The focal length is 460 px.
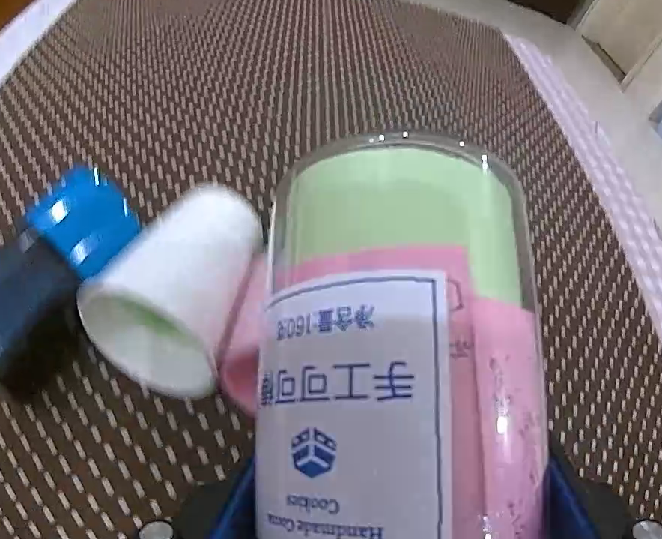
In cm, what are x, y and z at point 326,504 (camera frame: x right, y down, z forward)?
(-0.2, 3.7, 6.7)

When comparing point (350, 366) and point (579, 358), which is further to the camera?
point (579, 358)

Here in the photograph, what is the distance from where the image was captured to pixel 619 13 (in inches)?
115.44

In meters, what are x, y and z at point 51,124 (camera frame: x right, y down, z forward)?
(-0.228, -0.121, 0.311)

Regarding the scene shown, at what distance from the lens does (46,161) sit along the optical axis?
0.29m

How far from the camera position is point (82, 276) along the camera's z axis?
187 mm

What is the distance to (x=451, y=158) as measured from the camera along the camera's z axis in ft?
0.30

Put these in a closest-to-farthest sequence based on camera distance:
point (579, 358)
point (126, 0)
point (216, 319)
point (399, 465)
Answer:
point (399, 465) < point (216, 319) < point (579, 358) < point (126, 0)

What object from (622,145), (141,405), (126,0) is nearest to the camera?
(141,405)

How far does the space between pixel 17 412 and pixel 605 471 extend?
34.6cm

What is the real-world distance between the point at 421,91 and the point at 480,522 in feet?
1.43

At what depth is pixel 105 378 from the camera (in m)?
0.21

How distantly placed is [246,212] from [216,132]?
13.2 centimetres

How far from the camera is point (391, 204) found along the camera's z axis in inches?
3.28

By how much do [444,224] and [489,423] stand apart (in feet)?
0.12

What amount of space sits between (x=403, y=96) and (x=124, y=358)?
1.116 feet

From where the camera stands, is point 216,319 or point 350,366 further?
point 216,319

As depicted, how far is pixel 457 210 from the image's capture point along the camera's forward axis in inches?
3.26

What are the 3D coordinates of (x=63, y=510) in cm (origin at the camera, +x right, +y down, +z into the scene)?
(-13.3, 10.7, 17.1)

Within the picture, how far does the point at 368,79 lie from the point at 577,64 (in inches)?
122.18

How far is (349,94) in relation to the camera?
0.40 m

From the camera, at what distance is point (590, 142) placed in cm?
47.7
